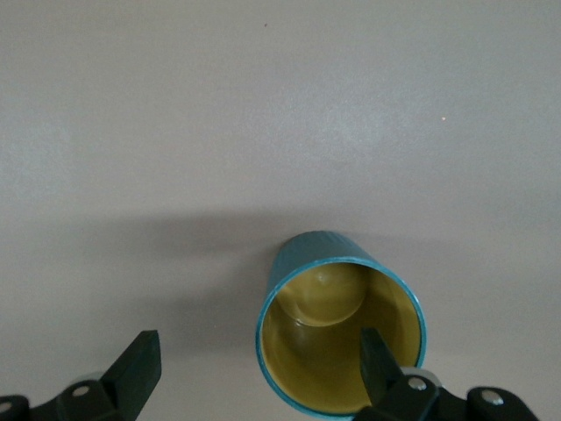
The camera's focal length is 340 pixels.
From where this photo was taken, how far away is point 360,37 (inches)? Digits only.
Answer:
9.1
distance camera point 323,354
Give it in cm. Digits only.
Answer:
22.0
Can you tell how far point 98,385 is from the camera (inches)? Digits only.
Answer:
4.2
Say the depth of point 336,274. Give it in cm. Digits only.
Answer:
24.4
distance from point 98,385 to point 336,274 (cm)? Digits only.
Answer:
16.9
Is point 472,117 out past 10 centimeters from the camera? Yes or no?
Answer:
yes
